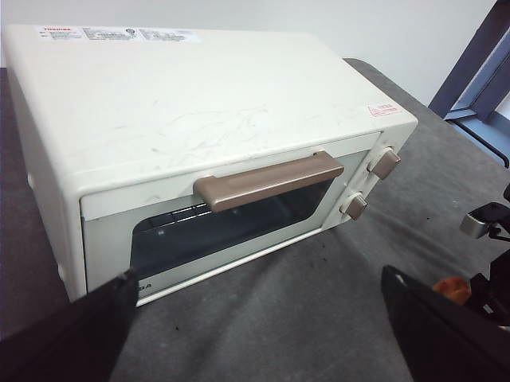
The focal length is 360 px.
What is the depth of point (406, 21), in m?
1.083
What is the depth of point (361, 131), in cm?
34.9
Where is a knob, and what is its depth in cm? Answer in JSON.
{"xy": [381, 166], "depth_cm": 41.6}
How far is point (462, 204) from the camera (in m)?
0.690
